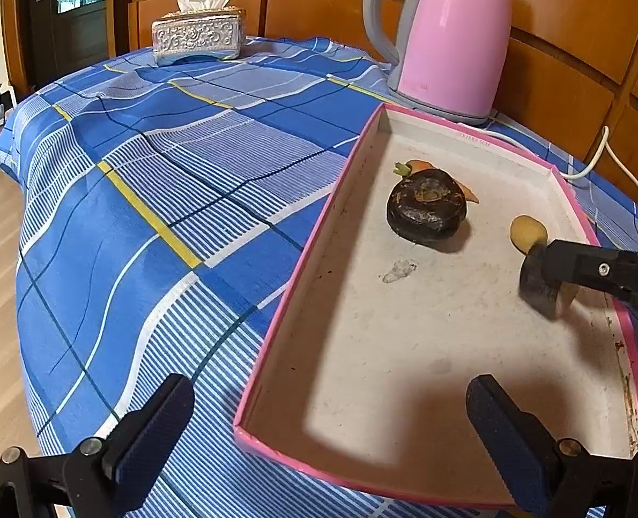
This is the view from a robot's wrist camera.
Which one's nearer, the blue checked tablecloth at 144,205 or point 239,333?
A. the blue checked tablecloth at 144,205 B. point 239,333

B.

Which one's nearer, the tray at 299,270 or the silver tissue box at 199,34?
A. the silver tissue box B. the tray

B.

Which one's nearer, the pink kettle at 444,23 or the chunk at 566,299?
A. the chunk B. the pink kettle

A.

